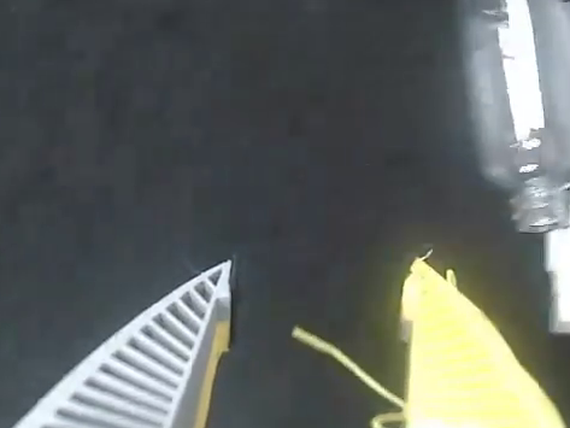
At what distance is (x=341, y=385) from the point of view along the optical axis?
216 mm

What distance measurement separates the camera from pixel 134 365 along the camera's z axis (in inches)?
3.81

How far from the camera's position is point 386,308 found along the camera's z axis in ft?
0.735

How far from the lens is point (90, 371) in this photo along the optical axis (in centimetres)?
9.3

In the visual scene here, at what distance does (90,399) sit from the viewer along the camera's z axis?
0.089 m

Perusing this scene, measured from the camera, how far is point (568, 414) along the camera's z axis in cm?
21.1

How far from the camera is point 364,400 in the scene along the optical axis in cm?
21.4

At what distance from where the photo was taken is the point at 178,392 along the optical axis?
93mm
